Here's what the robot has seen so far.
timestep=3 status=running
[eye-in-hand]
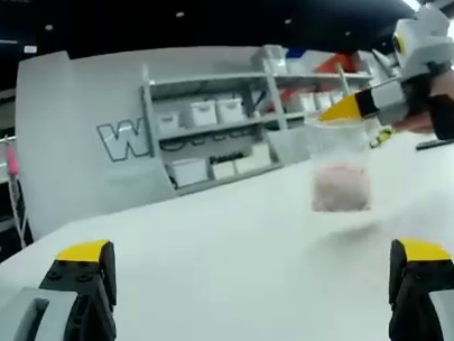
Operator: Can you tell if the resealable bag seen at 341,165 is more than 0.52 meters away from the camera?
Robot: nope
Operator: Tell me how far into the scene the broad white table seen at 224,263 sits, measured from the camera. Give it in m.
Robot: 0.27 meters
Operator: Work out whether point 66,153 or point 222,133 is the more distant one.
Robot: point 222,133
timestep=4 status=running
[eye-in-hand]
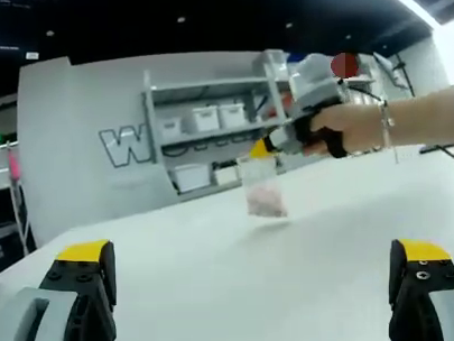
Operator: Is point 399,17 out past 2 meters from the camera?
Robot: yep
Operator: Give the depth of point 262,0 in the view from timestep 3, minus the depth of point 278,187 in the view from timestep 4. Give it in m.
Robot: 2.05 meters
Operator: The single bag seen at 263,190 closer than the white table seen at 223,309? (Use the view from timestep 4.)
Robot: nope
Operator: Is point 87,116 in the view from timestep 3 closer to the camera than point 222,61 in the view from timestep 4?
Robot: yep
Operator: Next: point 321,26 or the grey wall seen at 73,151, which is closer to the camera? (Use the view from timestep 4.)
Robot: the grey wall seen at 73,151
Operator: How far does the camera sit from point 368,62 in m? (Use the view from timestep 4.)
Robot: 4.06 meters
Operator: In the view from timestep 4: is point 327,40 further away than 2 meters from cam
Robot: yep
